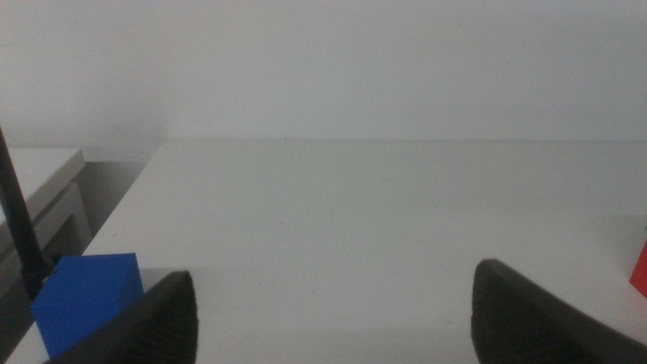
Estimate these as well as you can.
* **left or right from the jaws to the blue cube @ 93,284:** Left.
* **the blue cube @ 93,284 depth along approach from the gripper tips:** 16.1 centimetres.
